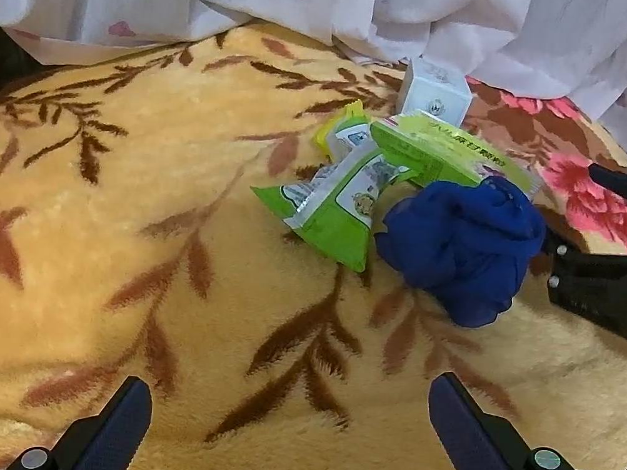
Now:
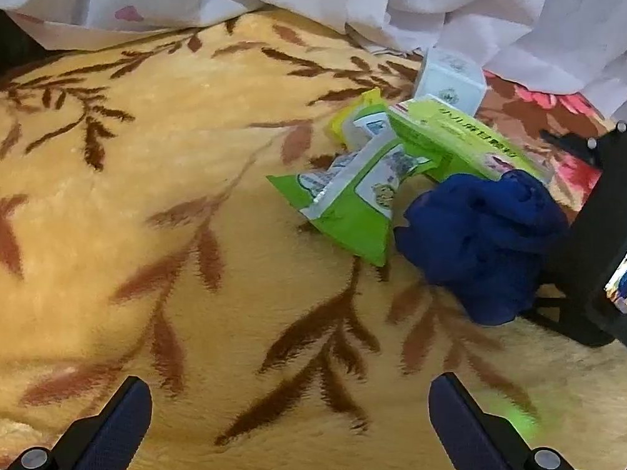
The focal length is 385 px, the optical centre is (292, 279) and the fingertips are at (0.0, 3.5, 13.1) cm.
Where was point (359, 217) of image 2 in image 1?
[340, 225]
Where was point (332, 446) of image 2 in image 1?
[316, 443]
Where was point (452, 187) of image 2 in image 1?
[431, 194]
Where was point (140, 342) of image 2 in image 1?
[134, 346]
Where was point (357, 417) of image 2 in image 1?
[340, 415]
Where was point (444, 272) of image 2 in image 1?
[424, 277]
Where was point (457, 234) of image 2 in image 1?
[434, 239]
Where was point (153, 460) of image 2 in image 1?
[147, 456]
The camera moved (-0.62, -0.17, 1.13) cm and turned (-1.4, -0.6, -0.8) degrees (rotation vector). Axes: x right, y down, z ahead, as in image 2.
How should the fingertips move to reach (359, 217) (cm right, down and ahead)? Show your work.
In image 1: (340, 225)
Lens distortion: too large to triangulate
Estimated depth ≈ 20.8 cm
Right of the camera ≈ 3.7 cm
Down from the camera ≈ -3.5 cm
Offset = (right, down, depth) − fingertips = (3.7, -3.5, 20.8) − (0.0, 3.5, 13.1) = (3.7, -7.0, 7.7) cm
Is that point where the fingertips would close? no
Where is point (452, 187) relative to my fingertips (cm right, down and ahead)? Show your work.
In image 1: (431, 194)
Lens distortion: too large to triangulate
Estimated depth ≈ 19.8 cm
Right of the camera ≈ 9.0 cm
Down from the camera ≈ -5.2 cm
Offset = (right, down, depth) − fingertips = (9.0, -5.2, 19.8) − (0.0, 3.5, 13.1) = (9.0, -8.7, 6.7) cm
Is that point where the fingertips would close? no
